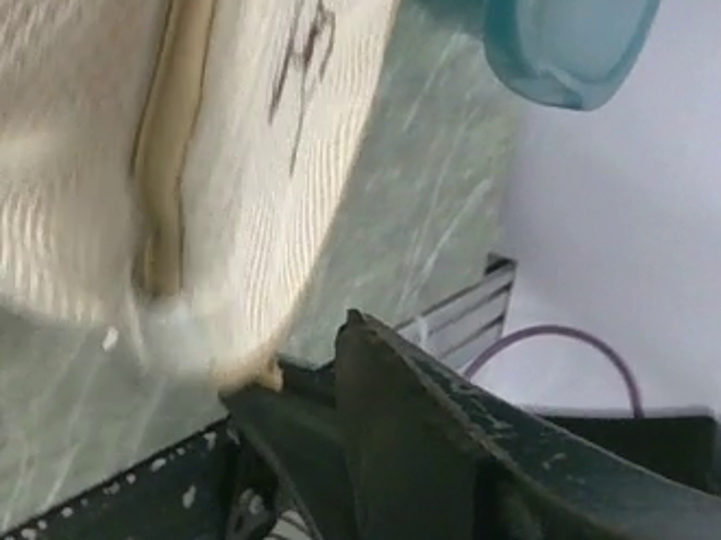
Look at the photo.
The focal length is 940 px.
What distance separates the surface at (667, 349) from the camera? Roughly 30.3 in from the viewpoint.
What distance separates the surface at (695, 321) from the camera? Roughly 29.6 in from the viewpoint.
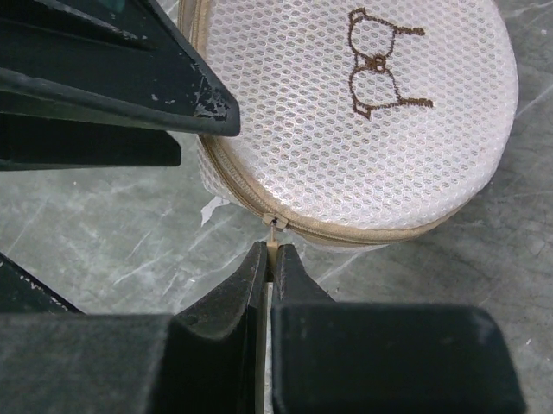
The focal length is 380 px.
What distance separates the surface at (476, 141) from the camera? Roughly 6.4 in from the viewpoint.
What distance separates the surface at (263, 86) from the camera? Roughly 6.3 in from the viewpoint.
